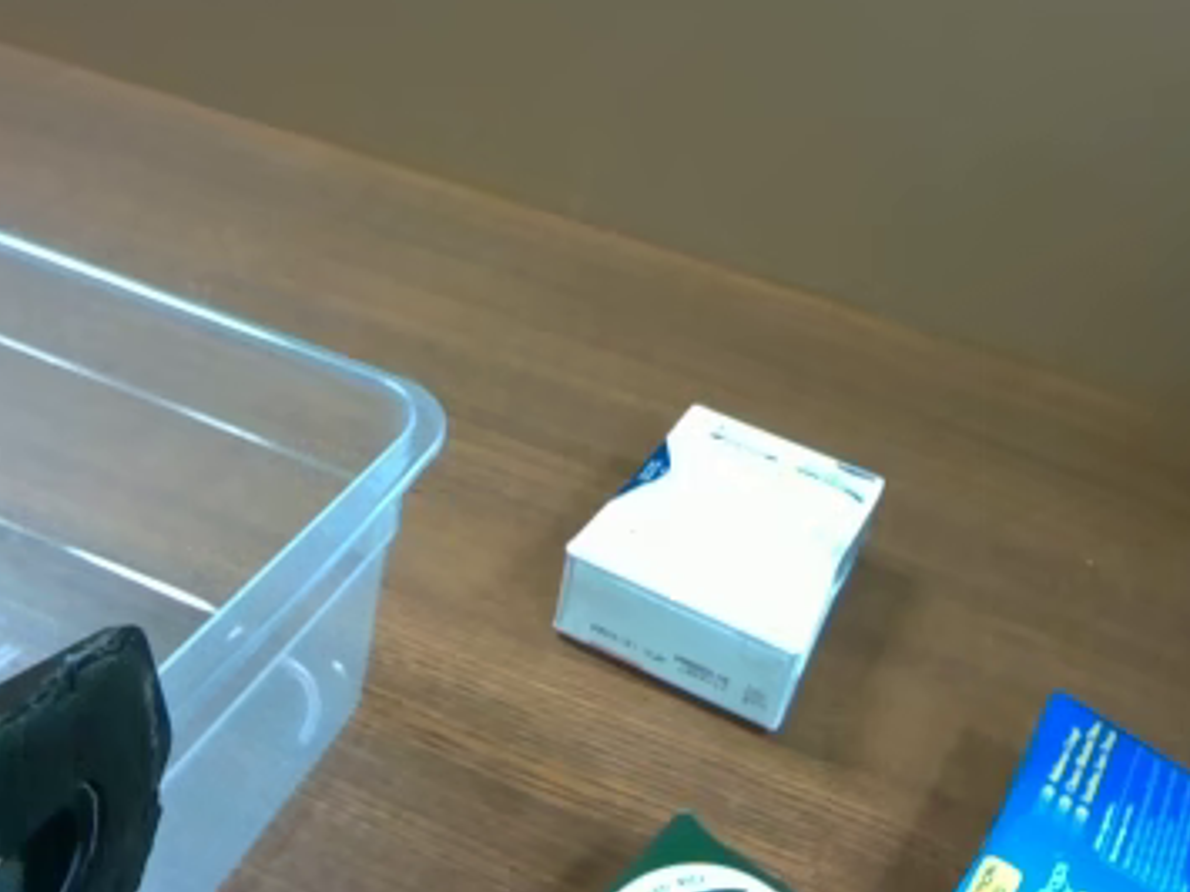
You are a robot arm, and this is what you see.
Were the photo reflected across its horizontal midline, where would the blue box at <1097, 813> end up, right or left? Right
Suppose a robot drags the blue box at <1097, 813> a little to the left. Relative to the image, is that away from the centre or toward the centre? Toward the centre
